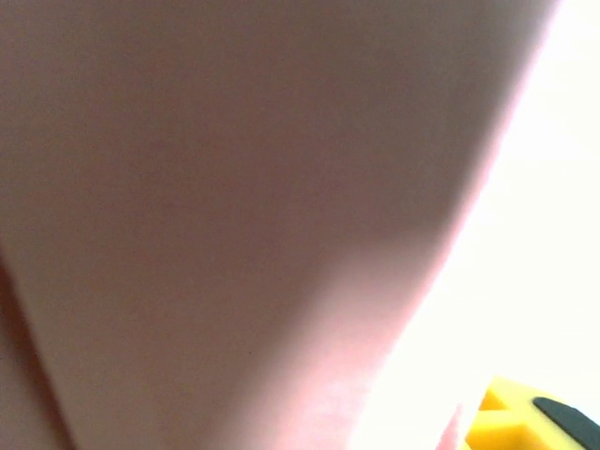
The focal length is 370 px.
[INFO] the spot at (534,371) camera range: 6.3 in
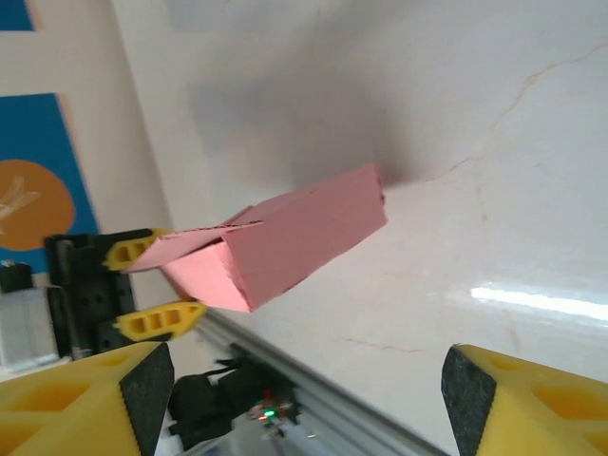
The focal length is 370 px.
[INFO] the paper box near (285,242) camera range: 7.4 in
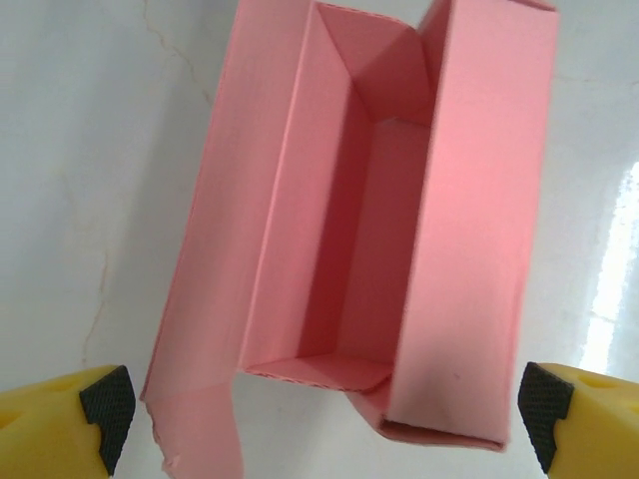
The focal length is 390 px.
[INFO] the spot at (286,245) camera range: 6.5 in
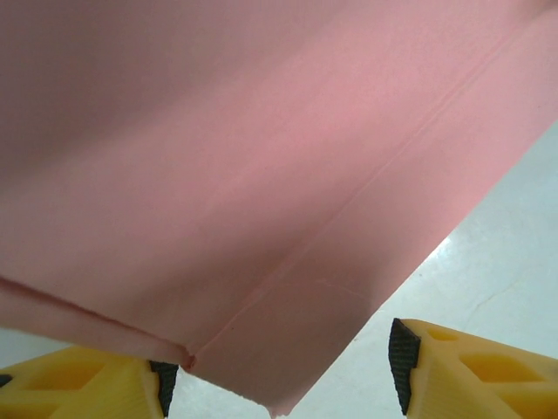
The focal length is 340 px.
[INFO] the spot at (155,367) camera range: 3.1 in
